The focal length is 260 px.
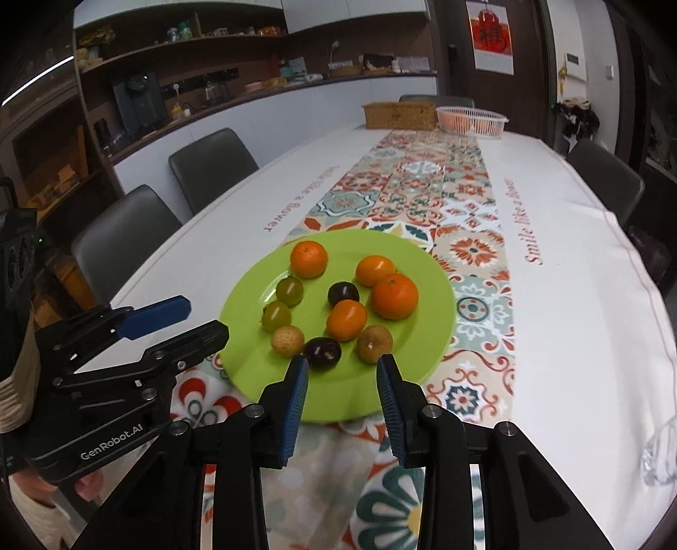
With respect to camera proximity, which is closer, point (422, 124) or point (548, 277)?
point (548, 277)

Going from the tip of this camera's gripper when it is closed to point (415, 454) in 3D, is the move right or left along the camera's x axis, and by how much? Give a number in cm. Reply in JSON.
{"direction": "right", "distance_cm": 2.1}

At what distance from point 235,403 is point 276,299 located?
11.4 cm

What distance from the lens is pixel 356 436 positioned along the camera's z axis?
163mm

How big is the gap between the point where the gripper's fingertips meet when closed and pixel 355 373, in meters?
0.07

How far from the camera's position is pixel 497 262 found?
0.851 feet

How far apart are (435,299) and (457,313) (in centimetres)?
3.0

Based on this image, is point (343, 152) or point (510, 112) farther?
point (510, 112)

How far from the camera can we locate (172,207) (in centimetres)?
83.3

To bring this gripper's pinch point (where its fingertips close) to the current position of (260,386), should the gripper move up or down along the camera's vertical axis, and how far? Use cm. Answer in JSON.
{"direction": "down", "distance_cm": 3.6}

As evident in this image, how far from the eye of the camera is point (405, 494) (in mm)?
127

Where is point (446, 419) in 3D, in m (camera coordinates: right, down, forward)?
(0.033, 0.041, 0.072)

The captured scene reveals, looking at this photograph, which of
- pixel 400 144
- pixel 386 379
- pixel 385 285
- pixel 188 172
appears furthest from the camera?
pixel 188 172

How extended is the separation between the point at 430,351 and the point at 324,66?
2.31 meters

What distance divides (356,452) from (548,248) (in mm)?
327

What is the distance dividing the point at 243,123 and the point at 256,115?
11.9cm

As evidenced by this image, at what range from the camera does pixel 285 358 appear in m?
0.21

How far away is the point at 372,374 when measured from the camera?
0.603ft

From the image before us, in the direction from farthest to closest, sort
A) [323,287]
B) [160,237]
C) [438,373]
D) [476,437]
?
[160,237] → [323,287] → [438,373] → [476,437]

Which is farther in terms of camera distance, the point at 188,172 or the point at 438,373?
the point at 188,172

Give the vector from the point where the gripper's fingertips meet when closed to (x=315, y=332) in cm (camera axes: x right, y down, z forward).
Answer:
(-2.5, 0.0, 9.9)

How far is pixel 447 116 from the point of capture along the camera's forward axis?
68.6 cm

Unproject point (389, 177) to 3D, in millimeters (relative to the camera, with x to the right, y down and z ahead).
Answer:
(89, -215, 457)

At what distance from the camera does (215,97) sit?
3.653 feet

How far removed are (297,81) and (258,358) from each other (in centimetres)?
222.0

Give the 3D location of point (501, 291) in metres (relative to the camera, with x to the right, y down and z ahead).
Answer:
(0.161, 0.000, 0.230)

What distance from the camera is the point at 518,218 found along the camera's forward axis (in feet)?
1.03
